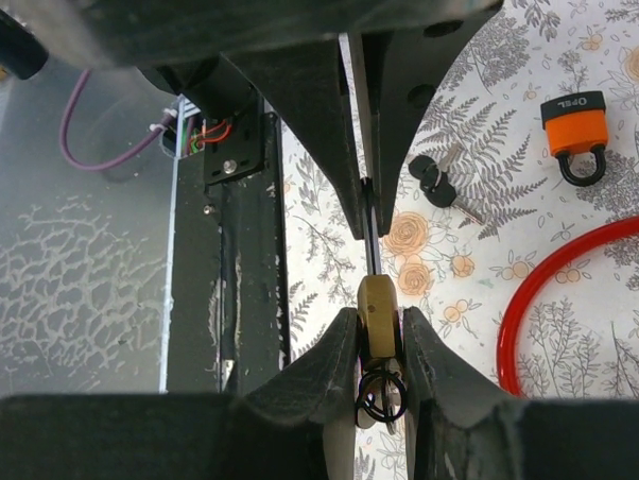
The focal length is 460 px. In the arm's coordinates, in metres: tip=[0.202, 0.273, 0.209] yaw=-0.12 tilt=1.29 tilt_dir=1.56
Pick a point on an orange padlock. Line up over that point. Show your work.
Orange padlock: pixel (575, 124)
Where the gripper would land: (381, 316)
Error right in the picture ~ 0.089 m
Error up in the picture ~ 0.186 m
Picture right, in the arm's axes = (cos(yaw), sin(yaw)) = (cos(-0.12), sin(-0.12)) = (0.993, -0.120)
Picture up, in the arm's axes = (-sin(yaw), cos(yaw)) = (0.120, 0.993)
Move = error right * picture right + error up * picture up = 0.089 * (0.993, -0.120) + 0.186 * (0.120, 0.993) = (0.111, 0.174) m
Target = tip + move = (0.202, 0.273) + (0.111, 0.174) = (0.313, 0.447) m
Distance to move = sqrt(0.111**2 + 0.174**2) = 0.206 m
Lined up already (within 0.02 m)? 0.206 >= 0.02, so no
